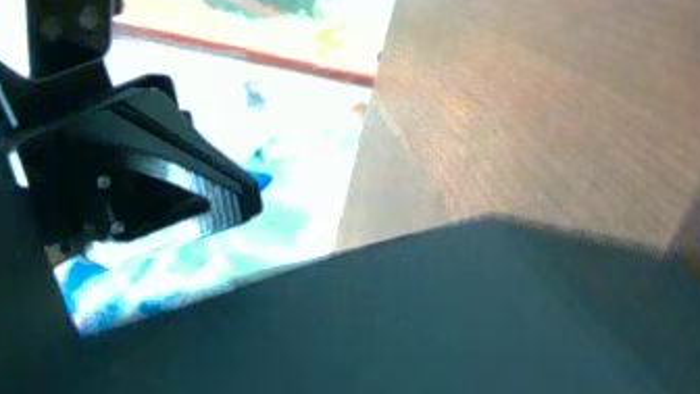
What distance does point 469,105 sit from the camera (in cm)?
56.2

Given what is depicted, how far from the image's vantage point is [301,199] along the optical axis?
52.49 inches

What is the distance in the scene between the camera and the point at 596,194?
35.7 centimetres

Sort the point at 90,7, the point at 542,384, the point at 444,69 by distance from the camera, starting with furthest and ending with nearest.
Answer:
the point at 444,69 → the point at 90,7 → the point at 542,384

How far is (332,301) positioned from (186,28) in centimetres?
102.0

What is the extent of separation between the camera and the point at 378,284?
26.9 cm

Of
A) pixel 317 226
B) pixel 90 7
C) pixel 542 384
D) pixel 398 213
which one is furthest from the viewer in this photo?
pixel 317 226

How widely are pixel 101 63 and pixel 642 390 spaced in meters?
0.239

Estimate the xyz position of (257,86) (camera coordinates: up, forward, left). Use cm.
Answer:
(20.0, 123.8, 17.0)

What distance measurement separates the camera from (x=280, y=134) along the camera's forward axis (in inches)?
50.38

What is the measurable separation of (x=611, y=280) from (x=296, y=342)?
0.411 ft

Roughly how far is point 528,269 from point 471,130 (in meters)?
0.286

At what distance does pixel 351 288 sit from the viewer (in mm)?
267

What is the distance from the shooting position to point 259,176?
51.46 inches

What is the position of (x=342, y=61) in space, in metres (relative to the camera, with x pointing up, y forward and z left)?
(0.240, 1.225, 0.015)

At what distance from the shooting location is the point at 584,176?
0.372m

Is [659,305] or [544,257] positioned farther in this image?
[544,257]

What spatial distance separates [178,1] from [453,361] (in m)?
1.071

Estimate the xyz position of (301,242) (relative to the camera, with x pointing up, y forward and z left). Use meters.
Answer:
(-0.094, 1.367, 0.101)

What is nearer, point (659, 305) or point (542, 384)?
point (542, 384)

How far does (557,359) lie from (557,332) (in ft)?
0.055

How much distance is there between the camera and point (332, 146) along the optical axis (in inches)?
50.99

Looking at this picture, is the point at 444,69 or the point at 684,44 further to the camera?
the point at 444,69
